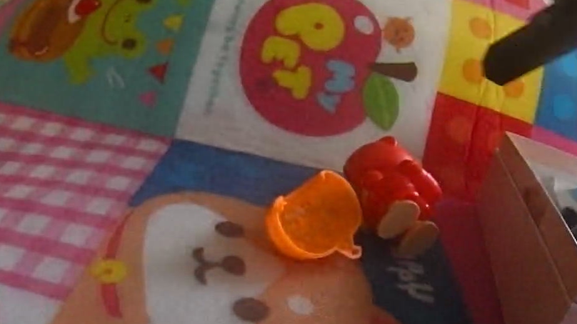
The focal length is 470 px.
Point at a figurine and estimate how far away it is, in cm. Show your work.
Location: (396, 193)
Endpoints: (365, 226), (423, 168)
Size in pixels = sqrt((423 - 365)**2 + (226 - 168)**2) = 82 px
Real size ~ 4.8 cm
Depth = focal length * real size / size in pixels = 470 * 4.8 / 82 = 27.5 cm
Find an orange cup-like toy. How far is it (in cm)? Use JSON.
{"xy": [313, 221], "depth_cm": 24.7}
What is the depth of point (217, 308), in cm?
20.4
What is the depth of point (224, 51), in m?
0.35
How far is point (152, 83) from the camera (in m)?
0.35
